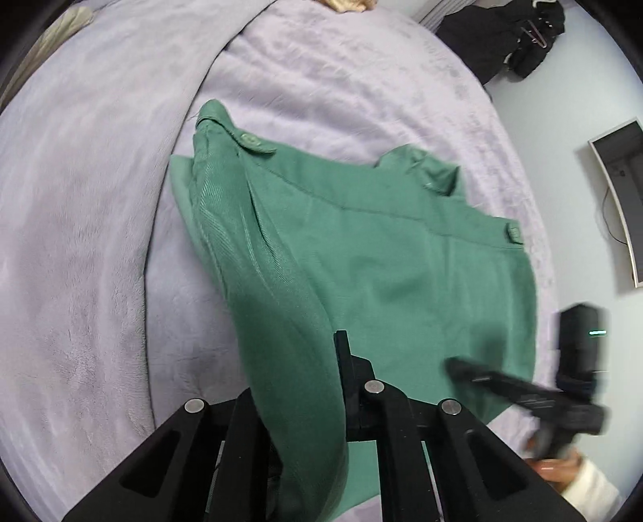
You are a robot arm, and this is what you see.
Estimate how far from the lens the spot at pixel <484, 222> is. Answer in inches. Estimated at 10.7 inches.
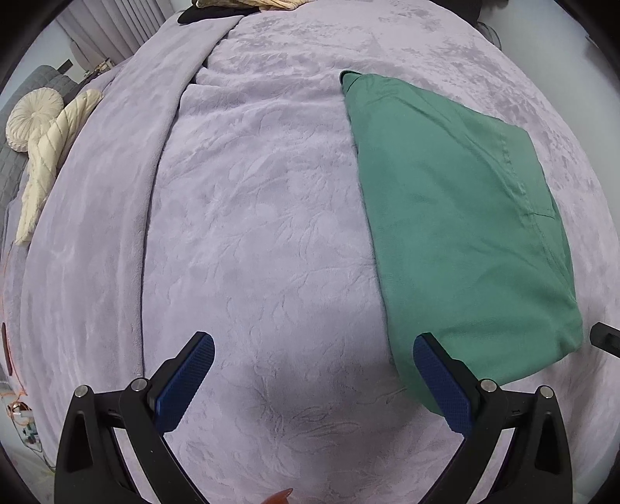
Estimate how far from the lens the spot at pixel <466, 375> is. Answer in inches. Estimated at 2.7 inches.
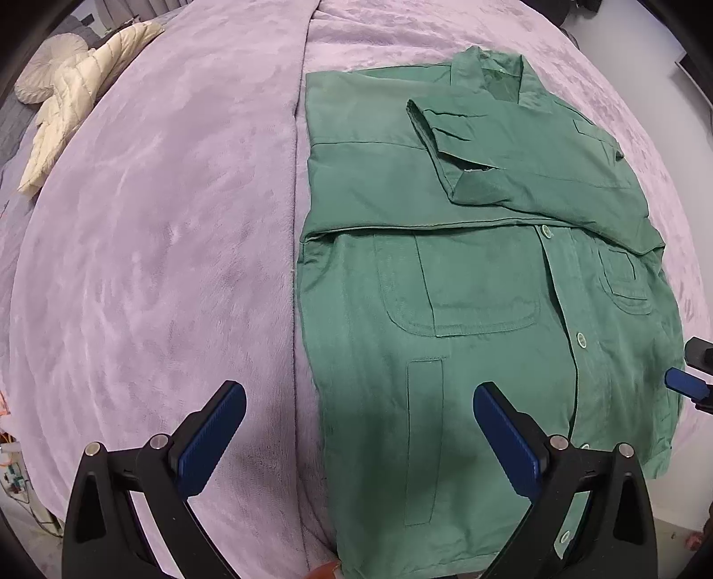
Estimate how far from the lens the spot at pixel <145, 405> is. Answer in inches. Estimated at 6.4 inches.
